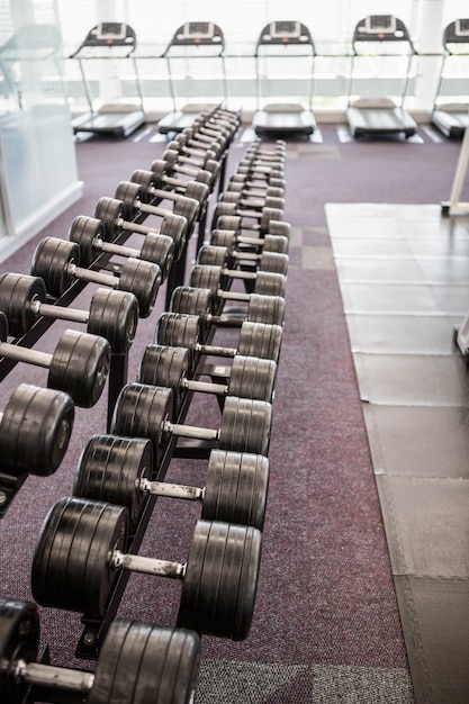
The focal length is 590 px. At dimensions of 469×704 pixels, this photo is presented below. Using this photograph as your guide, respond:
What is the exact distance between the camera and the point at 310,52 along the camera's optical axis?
8.00 meters

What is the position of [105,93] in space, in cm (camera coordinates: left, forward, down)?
(179, 816, -356)

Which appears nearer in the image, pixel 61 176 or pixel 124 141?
pixel 61 176

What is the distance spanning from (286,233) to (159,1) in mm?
6594

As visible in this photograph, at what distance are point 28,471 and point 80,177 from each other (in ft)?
15.7

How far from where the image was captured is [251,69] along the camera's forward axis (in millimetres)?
8039

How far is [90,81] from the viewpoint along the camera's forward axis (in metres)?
8.01

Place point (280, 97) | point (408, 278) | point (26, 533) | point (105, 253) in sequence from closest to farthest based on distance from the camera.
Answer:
point (26, 533) → point (105, 253) → point (408, 278) → point (280, 97)

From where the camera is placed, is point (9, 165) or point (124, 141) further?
point (124, 141)

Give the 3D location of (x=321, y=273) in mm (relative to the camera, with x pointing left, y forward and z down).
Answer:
(-514, 3514, -464)

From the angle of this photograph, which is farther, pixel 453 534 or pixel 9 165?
pixel 9 165

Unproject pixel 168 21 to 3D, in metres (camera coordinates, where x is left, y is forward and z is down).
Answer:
(0.89, 7.95, -4.44)

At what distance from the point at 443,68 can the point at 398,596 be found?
7.44 m

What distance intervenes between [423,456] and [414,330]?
3.12ft

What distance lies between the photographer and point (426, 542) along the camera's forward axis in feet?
5.66

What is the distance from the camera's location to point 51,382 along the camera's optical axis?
137 centimetres

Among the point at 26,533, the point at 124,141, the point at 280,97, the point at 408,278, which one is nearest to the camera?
the point at 26,533

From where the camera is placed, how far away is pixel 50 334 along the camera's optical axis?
9.31 feet

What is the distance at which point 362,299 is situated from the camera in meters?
3.19

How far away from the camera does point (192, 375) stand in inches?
71.0

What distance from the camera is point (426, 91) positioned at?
25.8 ft

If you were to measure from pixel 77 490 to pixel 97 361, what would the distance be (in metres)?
0.29

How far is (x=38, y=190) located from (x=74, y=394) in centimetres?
321
